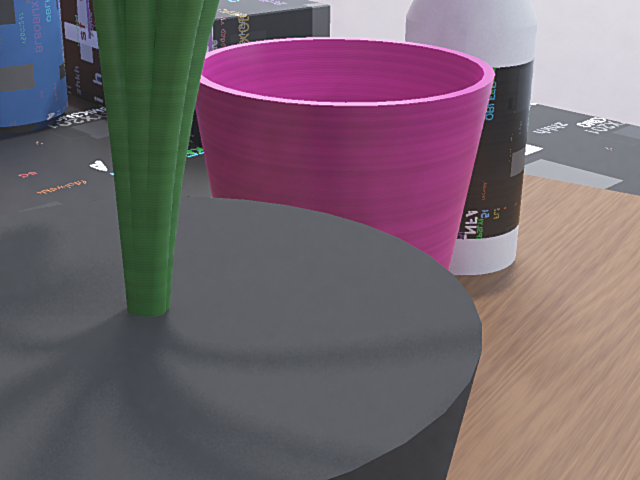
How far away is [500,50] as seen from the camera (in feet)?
1.19

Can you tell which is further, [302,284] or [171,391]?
[302,284]

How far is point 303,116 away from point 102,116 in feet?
1.18

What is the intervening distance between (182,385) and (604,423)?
0.20 meters

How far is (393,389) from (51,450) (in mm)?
44

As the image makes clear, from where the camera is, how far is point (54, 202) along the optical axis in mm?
467

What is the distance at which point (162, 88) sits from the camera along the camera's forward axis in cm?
13.9

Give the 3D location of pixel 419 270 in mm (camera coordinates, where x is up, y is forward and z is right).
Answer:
(-5, 170, 17)

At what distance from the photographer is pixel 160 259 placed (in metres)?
0.15

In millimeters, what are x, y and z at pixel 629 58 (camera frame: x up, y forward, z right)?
(487, 2735, 830)

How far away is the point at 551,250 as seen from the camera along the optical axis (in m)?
0.42

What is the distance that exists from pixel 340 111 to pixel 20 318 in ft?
0.44

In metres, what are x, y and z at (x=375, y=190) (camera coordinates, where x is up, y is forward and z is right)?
(0.014, 0.280, 0.015)

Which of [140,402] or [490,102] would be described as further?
[490,102]

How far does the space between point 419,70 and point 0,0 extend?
288mm

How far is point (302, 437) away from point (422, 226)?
17.5cm

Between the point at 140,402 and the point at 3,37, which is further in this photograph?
the point at 3,37

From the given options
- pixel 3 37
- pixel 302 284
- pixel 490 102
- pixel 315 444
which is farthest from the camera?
pixel 3 37

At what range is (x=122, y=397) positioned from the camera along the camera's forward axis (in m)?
0.13

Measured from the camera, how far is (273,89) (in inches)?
13.60

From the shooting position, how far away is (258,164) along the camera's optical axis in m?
0.28

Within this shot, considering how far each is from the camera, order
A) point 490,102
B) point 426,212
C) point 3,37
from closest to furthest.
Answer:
1. point 426,212
2. point 490,102
3. point 3,37

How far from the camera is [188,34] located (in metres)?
0.14
